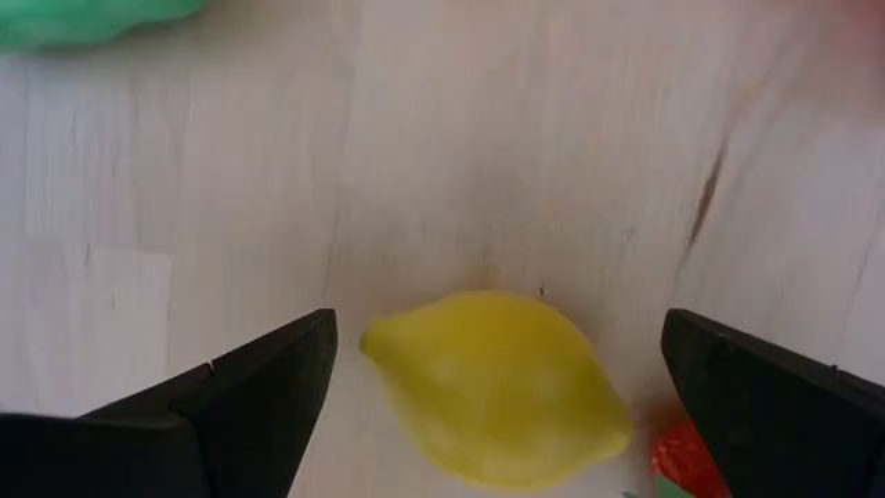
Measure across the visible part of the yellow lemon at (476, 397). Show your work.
Physical size ≈ 4.5 cm
Edges: (408, 433), (588, 339)
Size in the image = √((588 - 408)² + (433 - 339)²) = 203 px
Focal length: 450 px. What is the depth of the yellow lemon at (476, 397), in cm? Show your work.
Depth = focal length · physical size / size in the image = 450 · 4.5 / 203 = 10.0 cm
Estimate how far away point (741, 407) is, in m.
0.073
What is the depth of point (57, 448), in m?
0.039
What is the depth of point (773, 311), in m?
0.116
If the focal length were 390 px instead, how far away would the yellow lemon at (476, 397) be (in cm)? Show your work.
Depth = focal length · physical size / size in the image = 390 · 4.5 / 203 = 8.6 cm
